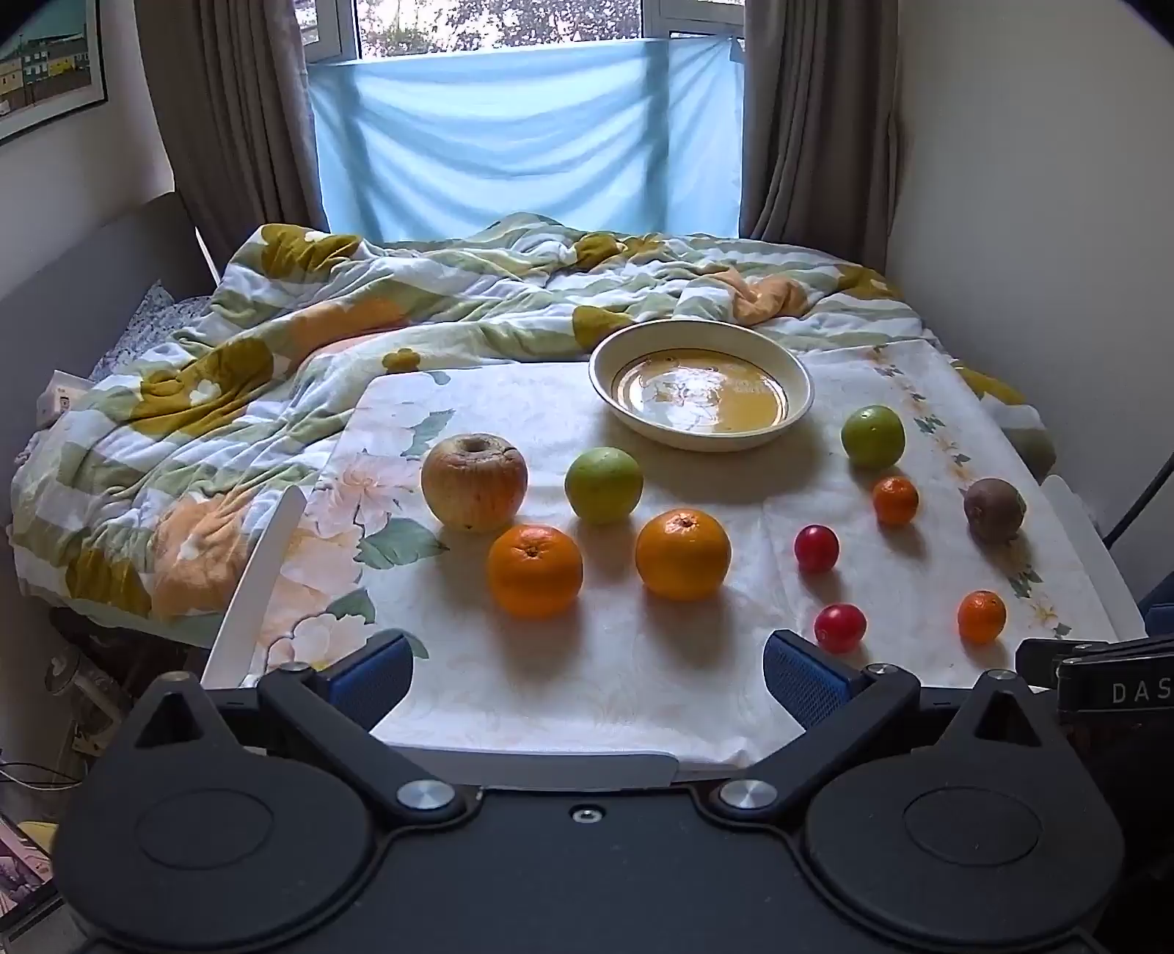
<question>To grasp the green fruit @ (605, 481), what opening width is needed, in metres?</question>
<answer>0.051 m</answer>
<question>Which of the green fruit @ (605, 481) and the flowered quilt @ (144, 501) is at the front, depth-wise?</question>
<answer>The green fruit</answer>
